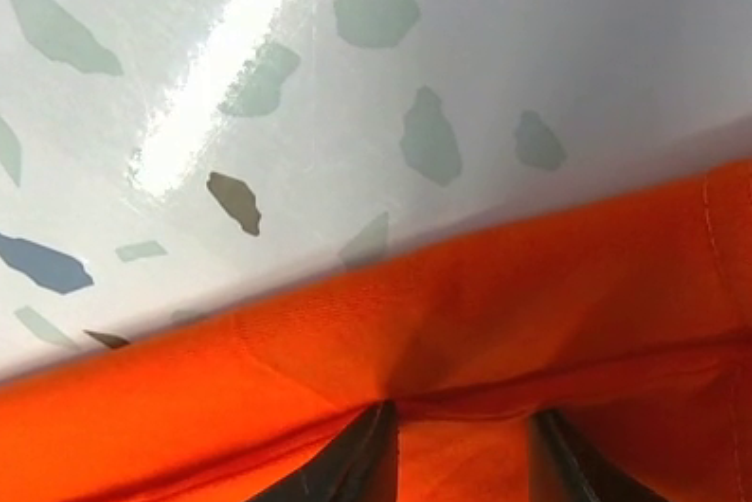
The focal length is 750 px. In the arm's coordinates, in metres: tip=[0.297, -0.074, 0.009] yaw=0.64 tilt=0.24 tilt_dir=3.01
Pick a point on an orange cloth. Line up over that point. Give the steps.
Orange cloth: at (703, 319)
Spot straight below the gripper: (460, 419)
Offset right in the picture ≈ 0.040 m
Offset up in the picture ≈ 0.034 m
Picture right, in the arm's axes = (cos(yaw), sin(yaw)) = (cos(0.64), sin(0.64)) = (0.802, 0.597)
Picture up, in the arm's axes = (-sin(yaw), cos(yaw)) = (-0.597, 0.802)
Move = offset right * picture right + offset up * picture up = 0.040 * (0.802, 0.597) + 0.034 * (-0.597, 0.802) = (0.012, 0.051) m
Target = tip + move = (0.297, -0.074) + (0.012, 0.051) = (0.309, -0.023) m
Length of the move = sqrt(0.012^2 + 0.051^2) = 0.052 m
Lined up to begin with (within 0.02 m)? 0.052 >= 0.02, so no
